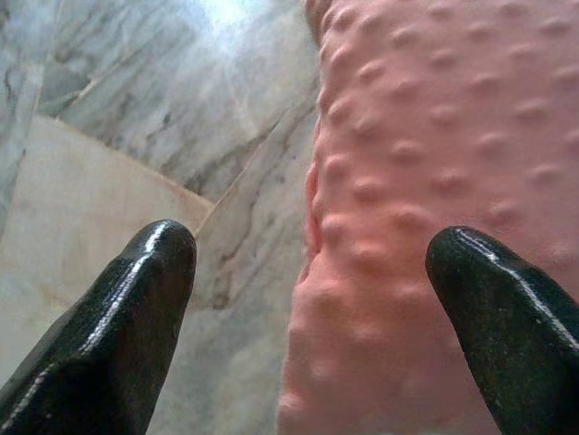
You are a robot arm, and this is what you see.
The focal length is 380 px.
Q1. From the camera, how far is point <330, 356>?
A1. 119 millimetres

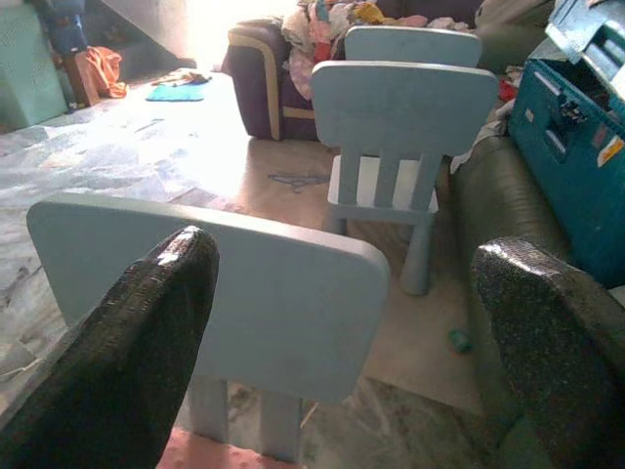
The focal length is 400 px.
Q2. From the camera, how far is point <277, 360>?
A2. 380 millimetres

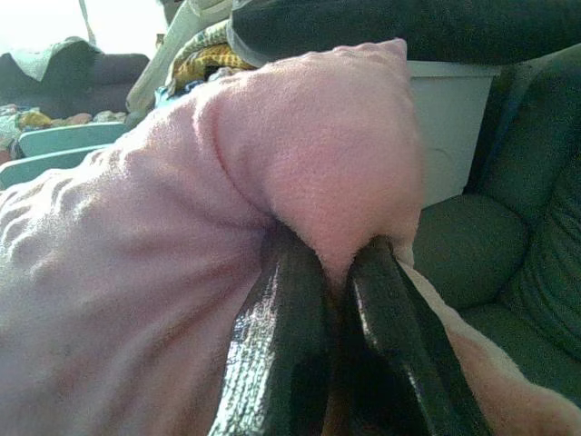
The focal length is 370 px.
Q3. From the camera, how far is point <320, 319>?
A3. 63 millimetres

